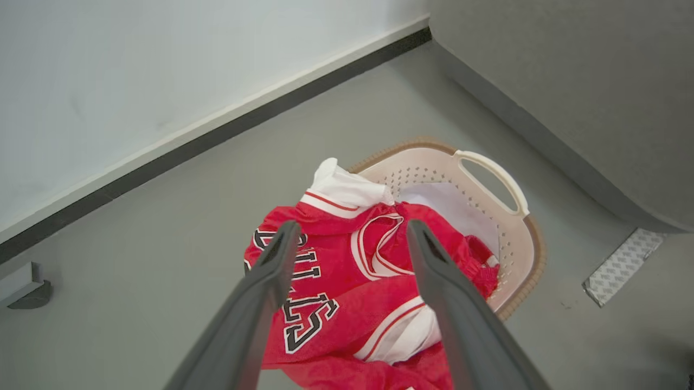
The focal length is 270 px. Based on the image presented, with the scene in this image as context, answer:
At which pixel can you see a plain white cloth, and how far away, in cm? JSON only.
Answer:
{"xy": [450, 206], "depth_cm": 41.0}

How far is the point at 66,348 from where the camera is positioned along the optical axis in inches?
16.84

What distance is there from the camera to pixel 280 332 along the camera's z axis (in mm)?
258

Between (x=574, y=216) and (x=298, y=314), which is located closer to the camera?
(x=298, y=314)

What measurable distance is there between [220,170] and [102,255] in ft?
0.92

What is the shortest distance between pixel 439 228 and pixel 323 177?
6.76 inches

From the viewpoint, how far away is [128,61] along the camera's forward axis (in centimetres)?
39.6

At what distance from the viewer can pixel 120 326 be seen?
439mm

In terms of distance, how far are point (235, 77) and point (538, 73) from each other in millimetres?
516

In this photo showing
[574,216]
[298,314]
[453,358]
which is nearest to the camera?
[453,358]

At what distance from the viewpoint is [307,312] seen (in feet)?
0.95

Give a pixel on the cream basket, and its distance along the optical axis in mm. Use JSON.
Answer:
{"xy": [509, 239], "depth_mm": 334}

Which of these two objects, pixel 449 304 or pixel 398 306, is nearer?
pixel 449 304

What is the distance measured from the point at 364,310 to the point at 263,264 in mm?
234

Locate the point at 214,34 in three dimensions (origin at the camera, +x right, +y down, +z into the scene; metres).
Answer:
(-0.222, -0.291, 0.433)

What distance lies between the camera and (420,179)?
16.45 inches

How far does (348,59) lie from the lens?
599 mm

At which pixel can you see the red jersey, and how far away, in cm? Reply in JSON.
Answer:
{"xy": [336, 271], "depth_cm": 33.3}

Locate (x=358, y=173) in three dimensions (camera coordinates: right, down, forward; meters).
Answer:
(0.015, -0.047, 0.361)

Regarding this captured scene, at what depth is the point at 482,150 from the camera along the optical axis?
53.2 cm
